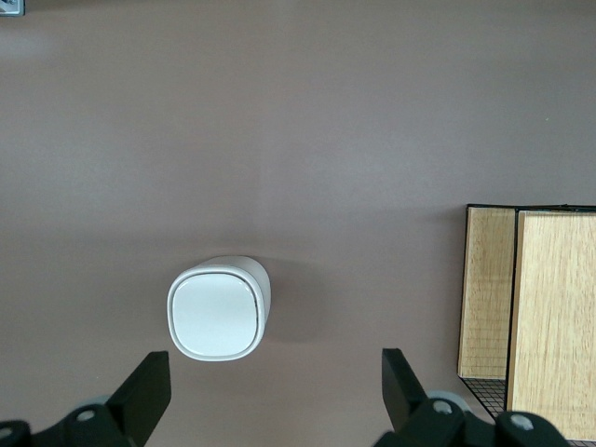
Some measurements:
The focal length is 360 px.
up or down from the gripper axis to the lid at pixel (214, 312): down
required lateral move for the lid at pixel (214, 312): left
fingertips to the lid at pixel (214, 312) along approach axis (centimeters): 31.6
